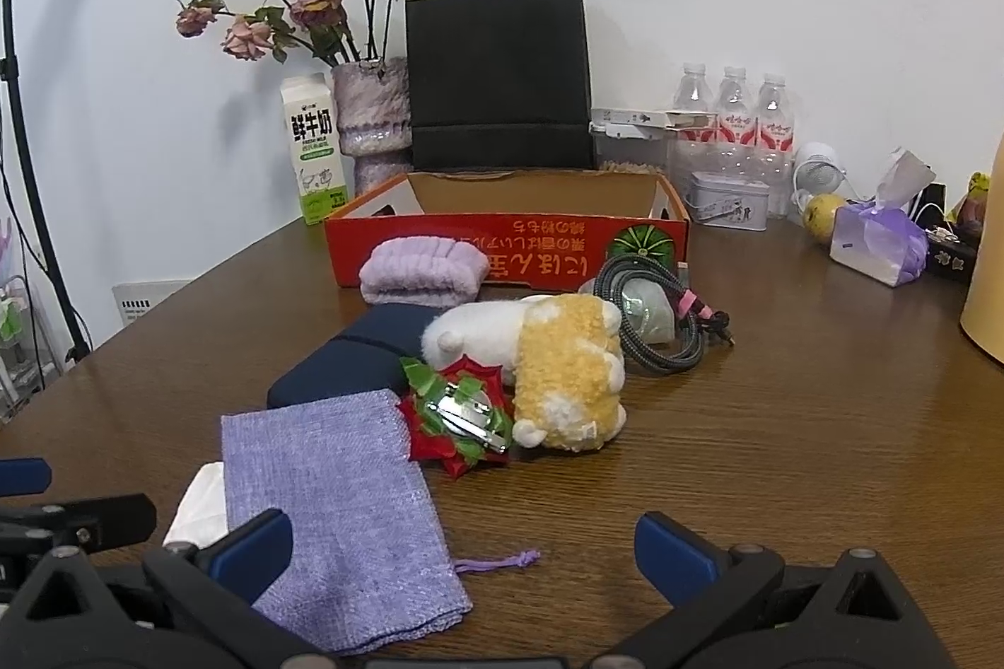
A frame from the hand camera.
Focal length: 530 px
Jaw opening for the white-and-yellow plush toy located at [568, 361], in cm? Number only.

5.6

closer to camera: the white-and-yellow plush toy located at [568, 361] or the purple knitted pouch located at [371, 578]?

purple knitted pouch

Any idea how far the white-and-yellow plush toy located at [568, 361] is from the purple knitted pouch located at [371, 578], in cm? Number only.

13.7

